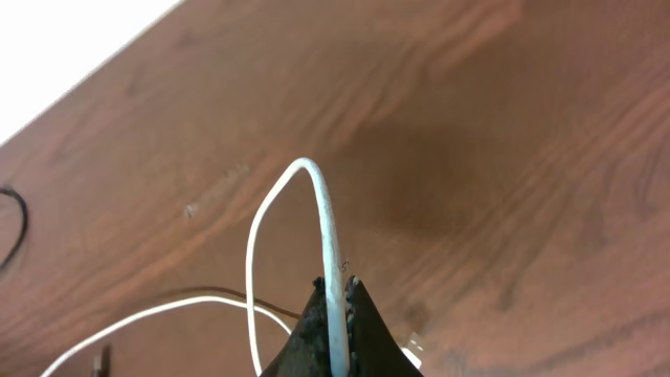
the surface at column 623, row 89 depth estimate:
24.8 centimetres
depth of the surface at column 424, row 88:
30.1 centimetres
distance camera to the surface at column 394, row 295:
25.2 centimetres
depth reading for the surface at column 468, row 284:
23.9 centimetres
